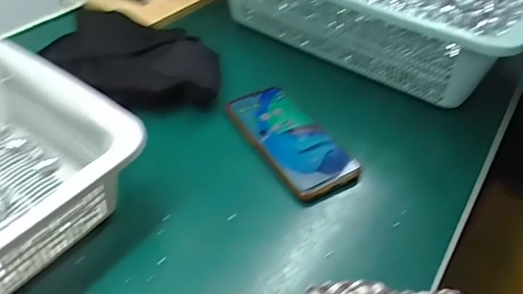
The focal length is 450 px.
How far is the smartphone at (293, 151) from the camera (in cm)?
48.0
